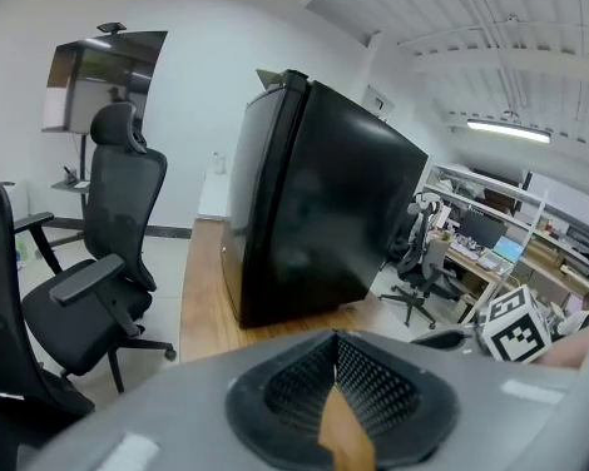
Estimate how far from the lens point (x=424, y=218) is. In feet, please. No need to be exact.
5
Is the camera closer to point (x=346, y=279) than to point (x=461, y=328)? Answer yes or no.
No
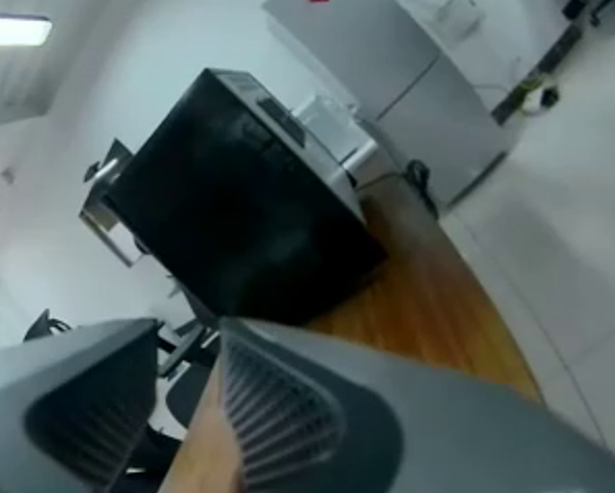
Estimate how far from the lens point (x=340, y=330) is. In feet, please. No need to be exact.
2
Is the camera closer to point (x=288, y=148) than to point (x=369, y=150)? Answer yes or no.
Yes
